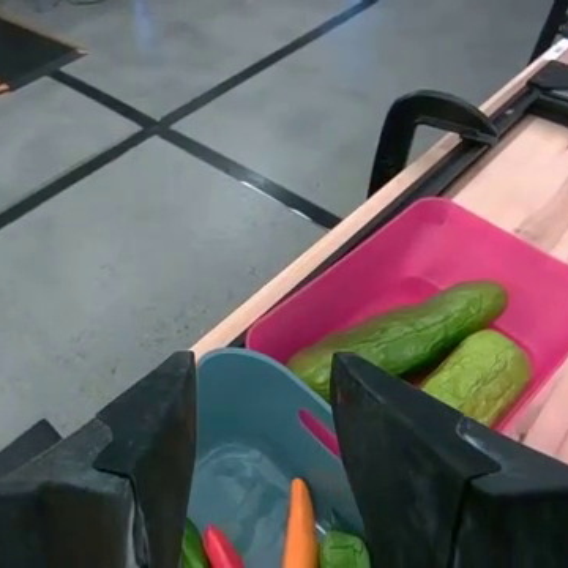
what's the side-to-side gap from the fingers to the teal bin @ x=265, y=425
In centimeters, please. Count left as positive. -1.6
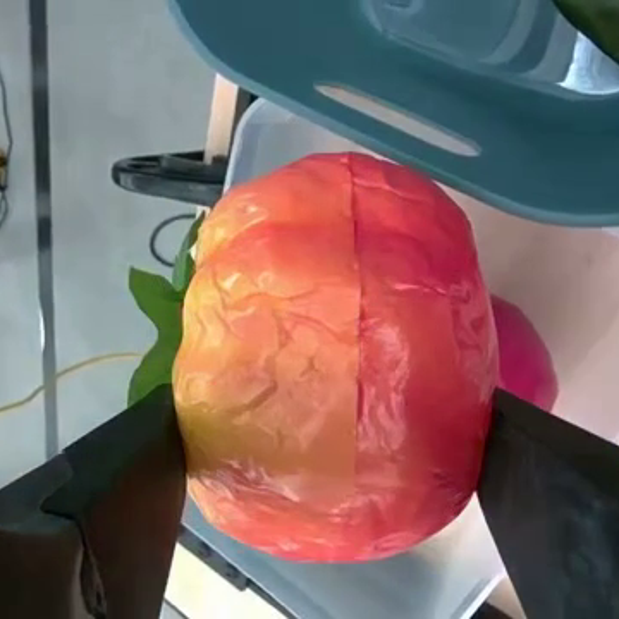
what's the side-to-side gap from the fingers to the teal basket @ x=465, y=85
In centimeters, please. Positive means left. -4.8
